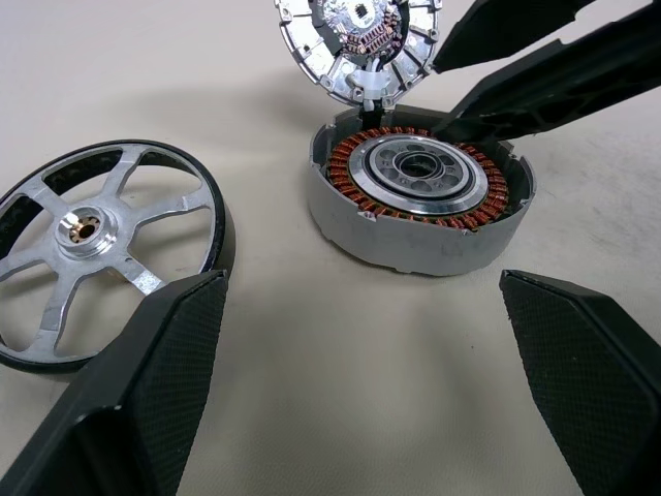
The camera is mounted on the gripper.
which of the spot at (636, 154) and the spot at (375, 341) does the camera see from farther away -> The spot at (636, 154)
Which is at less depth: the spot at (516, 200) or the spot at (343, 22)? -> The spot at (516, 200)
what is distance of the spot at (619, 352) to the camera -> 6.3 centimetres
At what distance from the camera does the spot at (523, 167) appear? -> 16.8 centimetres
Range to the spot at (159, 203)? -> 14.3 centimetres
